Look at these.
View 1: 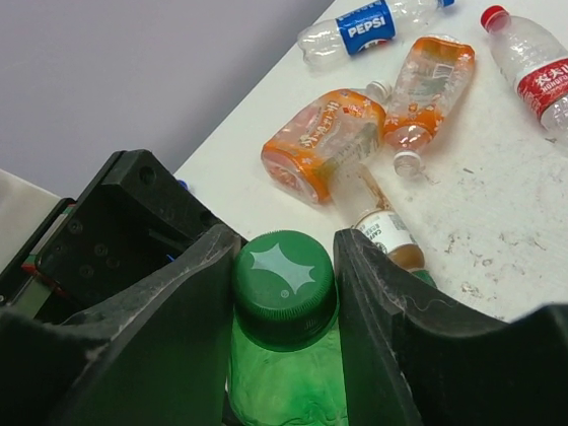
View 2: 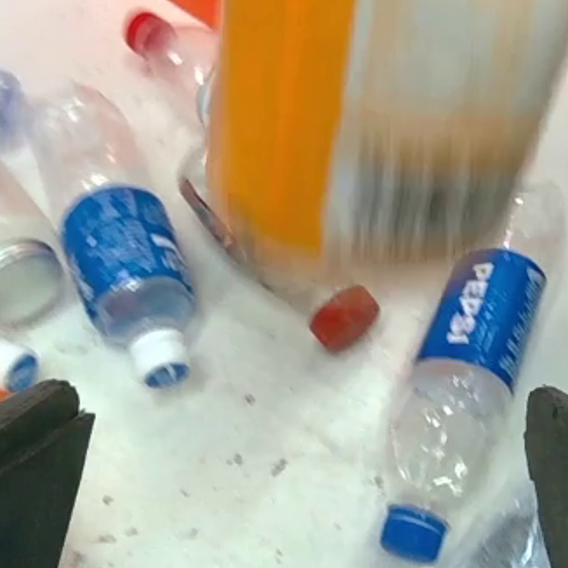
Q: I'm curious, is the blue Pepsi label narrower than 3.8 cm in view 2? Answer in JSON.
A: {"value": false}
